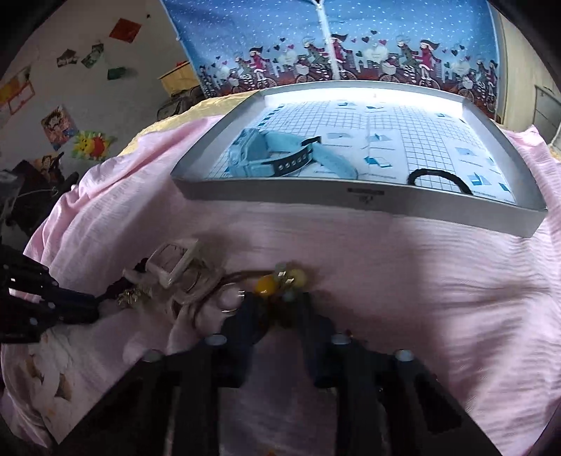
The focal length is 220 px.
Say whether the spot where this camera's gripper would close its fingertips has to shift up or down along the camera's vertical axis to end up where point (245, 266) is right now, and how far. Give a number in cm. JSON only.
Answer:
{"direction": "up", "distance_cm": 2.2}

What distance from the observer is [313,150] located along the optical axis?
0.562ft

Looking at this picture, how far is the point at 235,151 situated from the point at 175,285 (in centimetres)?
11.4

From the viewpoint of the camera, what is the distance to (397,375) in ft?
0.178

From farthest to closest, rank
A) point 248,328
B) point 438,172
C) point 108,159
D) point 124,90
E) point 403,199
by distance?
1. point 124,90
2. point 108,159
3. point 438,172
4. point 403,199
5. point 248,328

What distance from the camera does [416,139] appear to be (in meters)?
0.174

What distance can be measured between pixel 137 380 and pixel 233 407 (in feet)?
0.188

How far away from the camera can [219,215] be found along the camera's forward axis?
179mm

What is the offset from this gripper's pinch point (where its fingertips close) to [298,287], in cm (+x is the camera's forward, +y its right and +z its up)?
(-1.3, 1.0, 1.3)

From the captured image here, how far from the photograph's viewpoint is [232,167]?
16.7 centimetres

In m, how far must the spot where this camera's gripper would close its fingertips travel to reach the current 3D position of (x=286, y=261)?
0.027

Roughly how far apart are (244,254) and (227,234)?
27 mm

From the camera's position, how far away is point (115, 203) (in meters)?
0.225

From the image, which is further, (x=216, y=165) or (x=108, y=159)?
(x=108, y=159)

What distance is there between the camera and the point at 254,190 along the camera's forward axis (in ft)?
0.527

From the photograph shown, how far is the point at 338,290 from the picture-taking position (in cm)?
11.4

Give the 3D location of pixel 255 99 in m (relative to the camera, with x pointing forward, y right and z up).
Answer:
(0.300, -0.036, 0.240)

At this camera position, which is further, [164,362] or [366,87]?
[366,87]

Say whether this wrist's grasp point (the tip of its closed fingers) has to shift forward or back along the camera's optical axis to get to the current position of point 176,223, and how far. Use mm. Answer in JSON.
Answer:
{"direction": "forward", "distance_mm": 61}

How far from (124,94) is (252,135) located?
229.0 cm

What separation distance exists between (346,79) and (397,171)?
2.716 ft

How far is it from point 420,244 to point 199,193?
186mm

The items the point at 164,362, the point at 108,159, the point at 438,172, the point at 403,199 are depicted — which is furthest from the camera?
the point at 108,159

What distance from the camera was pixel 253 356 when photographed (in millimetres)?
103

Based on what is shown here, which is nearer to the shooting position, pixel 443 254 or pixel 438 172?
pixel 443 254

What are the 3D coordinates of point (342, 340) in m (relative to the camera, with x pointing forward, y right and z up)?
(0.075, 0.025, -0.037)

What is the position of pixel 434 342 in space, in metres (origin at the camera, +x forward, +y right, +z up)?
(0.077, 0.077, -0.048)
